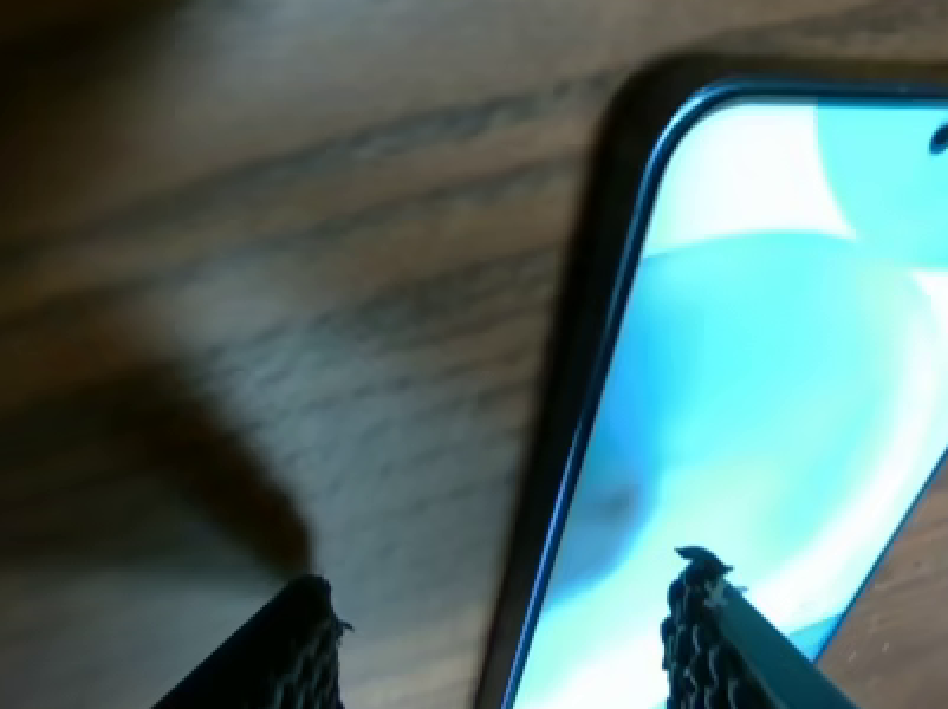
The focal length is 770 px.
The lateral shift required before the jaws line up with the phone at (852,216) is 4.4 cm to the right.
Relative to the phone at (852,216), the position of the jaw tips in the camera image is lower.
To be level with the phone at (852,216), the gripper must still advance 1.5 cm.
